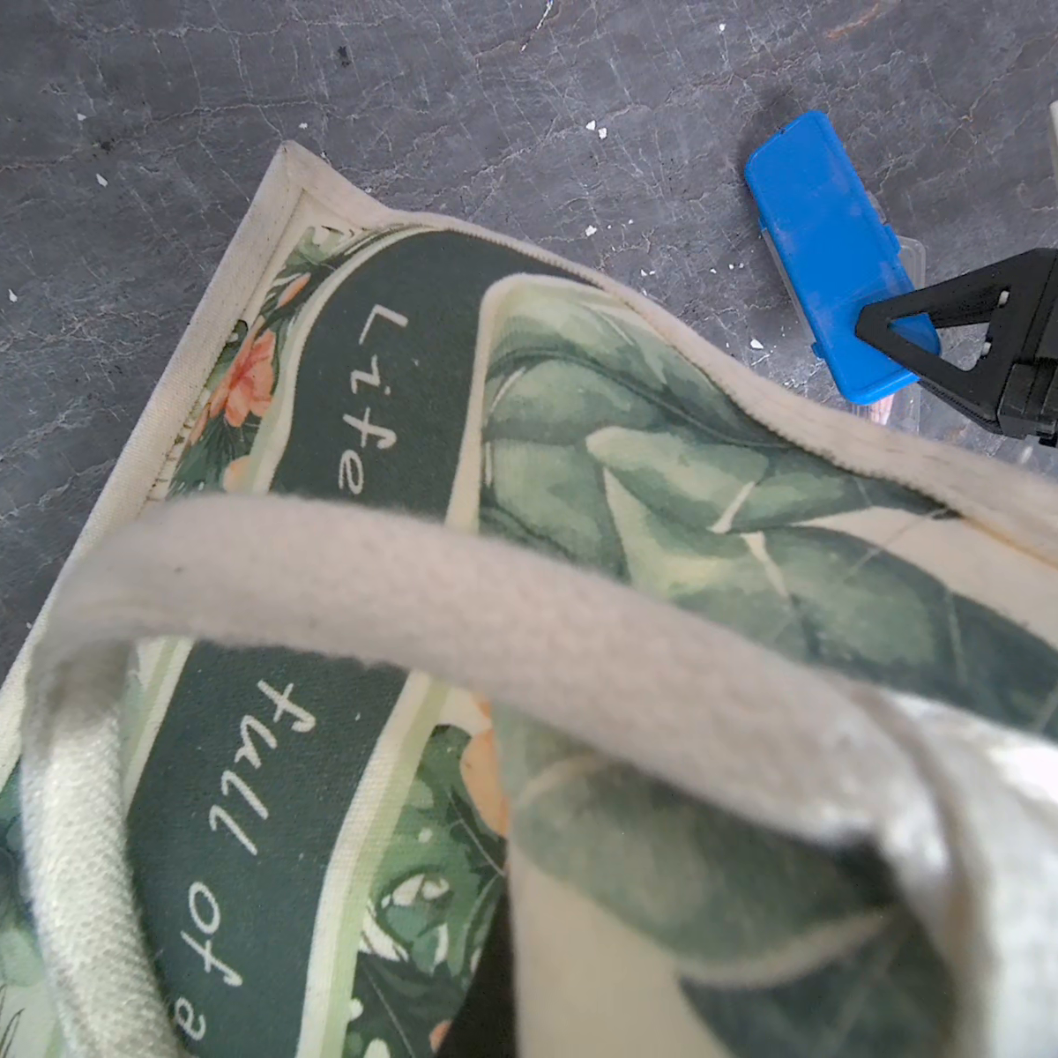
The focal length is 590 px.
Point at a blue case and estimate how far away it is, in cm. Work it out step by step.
Position in the image: (829, 236)
Edges: (783, 130), (897, 390)
Size in the image = sqrt((897 - 783)**2 + (390 - 130)**2) = 284 px
True size ~ 15.5 cm
Depth = focal length * true size / size in the image = 590 * 15.5 / 284 = 32.2 cm
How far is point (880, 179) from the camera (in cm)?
39.8
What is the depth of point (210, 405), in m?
0.247
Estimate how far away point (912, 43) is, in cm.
40.6
